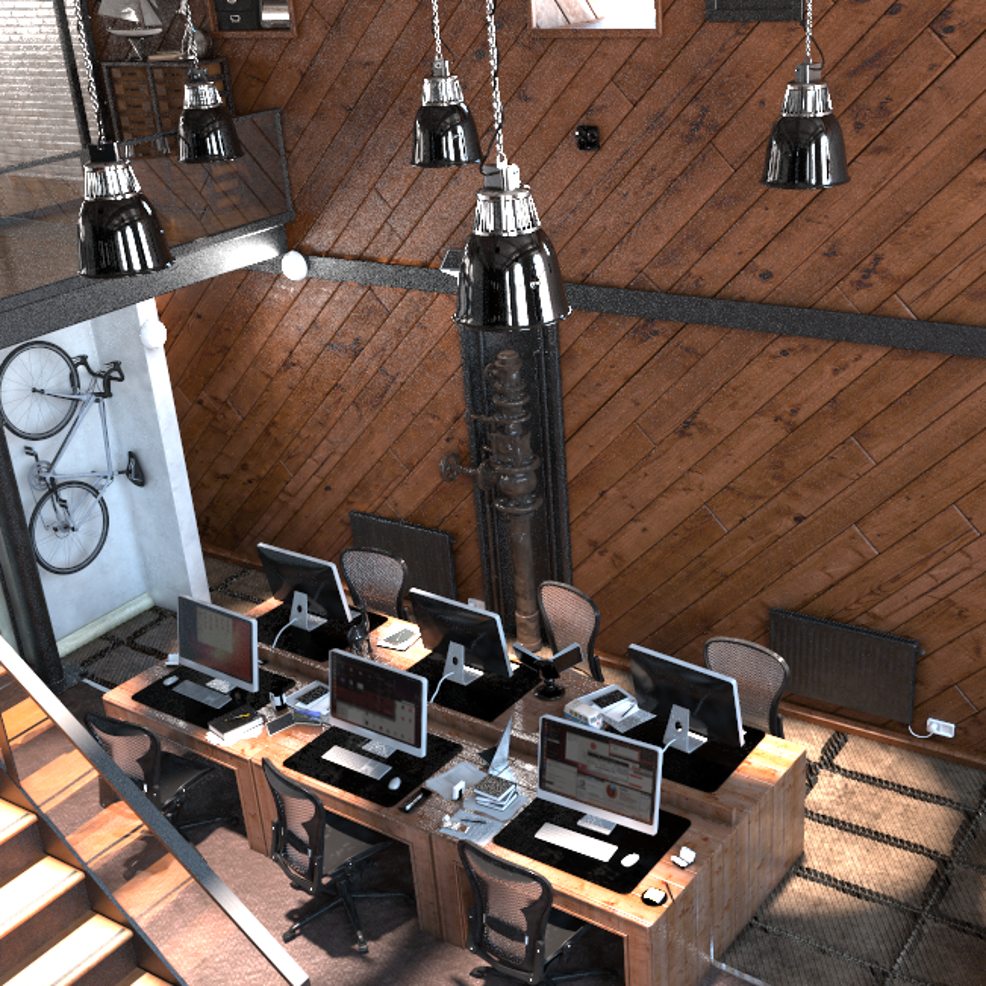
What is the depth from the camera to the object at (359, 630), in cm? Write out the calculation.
Edges: (361, 609), (365, 657)
Physical size parallel to the image plane ~ 31.3 cm
Apparent size = sqrt((365 - 361)**2 + (657 - 609)**2) = 48 px
Focal length ~ 1340 px
Distance from the camera = focal length * physical size / apparent size = 1340 * 31.3 / 48 = 873.8 cm
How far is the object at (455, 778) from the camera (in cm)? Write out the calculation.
Edges: (425, 786), (486, 772)
Physical size parallel to the image plane ~ 35.4 cm
Apparent size = sqrt((486 - 425)**2 + (786 - 772)**2) = 63 px
Distance from the camera = focal length * physical size / apparent size = 1340 * 35.4 / 63 = 753.0 cm
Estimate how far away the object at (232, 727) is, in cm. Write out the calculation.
Edges: (207, 738), (263, 717)
Physical size parallel to the image plane ~ 36.7 cm
Apparent size = sqrt((263 - 207)**2 + (738 - 717)**2) = 60 px
Distance from the camera = focal length * physical size / apparent size = 1340 * 36.7 / 60 = 819.6 cm
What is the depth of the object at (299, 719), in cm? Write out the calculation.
Edges: (266, 728), (320, 716)
Physical size parallel to the image plane ~ 33.5 cm
Apparent size = sqrt((320 - 266)**2 + (728 - 716)**2) = 55 px
Distance from the camera = focal length * physical size / apparent size = 1340 * 33.5 / 55 = 816.2 cm
